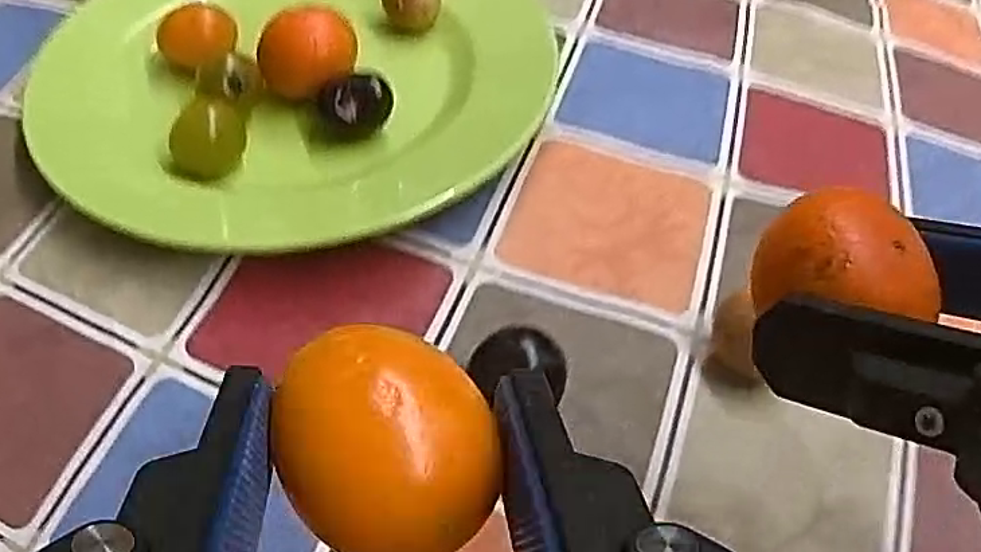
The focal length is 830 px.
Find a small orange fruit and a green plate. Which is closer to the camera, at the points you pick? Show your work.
Small orange fruit: at (389, 460), depth: about 10.0 cm
Green plate: at (471, 85), depth: about 32.1 cm
Compare the depths: 10.0 < 32.1
Answer: small orange fruit
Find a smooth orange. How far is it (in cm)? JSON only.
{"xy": [836, 242], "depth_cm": 13.0}
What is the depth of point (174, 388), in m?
0.237
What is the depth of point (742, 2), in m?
0.385
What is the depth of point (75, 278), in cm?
26.9
